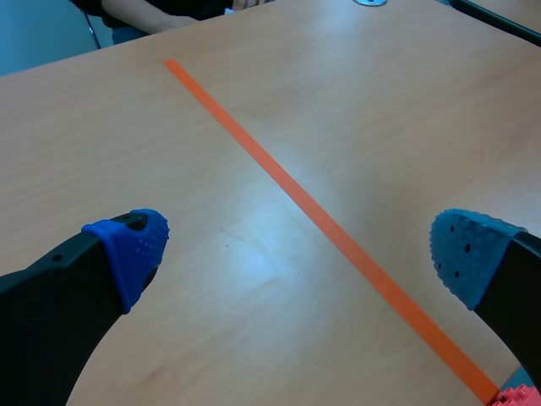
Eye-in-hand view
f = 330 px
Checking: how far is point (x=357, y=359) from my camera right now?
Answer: It's about 27.9 centimeters away.
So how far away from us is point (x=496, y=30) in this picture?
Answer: Roughly 64.1 centimeters from the viewpoint.
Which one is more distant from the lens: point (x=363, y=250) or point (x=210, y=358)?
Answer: Point (x=363, y=250), it's more distant.
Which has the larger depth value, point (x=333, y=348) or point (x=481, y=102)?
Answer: Point (x=481, y=102) is farther.
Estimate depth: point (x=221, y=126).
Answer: 44.3 centimeters.
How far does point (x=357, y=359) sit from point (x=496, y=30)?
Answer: Just about 70.0 centimeters.
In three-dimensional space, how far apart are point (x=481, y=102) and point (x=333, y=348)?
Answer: Estimated: 44.1 centimeters.
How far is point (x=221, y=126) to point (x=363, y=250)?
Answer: Roughly 24.5 centimeters.
